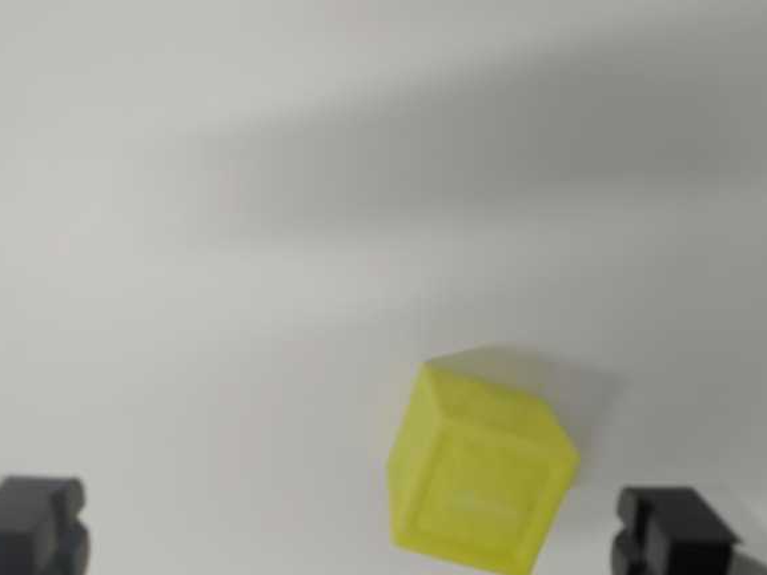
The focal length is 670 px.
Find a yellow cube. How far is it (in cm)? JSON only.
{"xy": [484, 458], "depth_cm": 24.5}
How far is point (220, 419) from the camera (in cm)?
29.8
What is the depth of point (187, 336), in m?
0.286
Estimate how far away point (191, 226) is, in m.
0.272
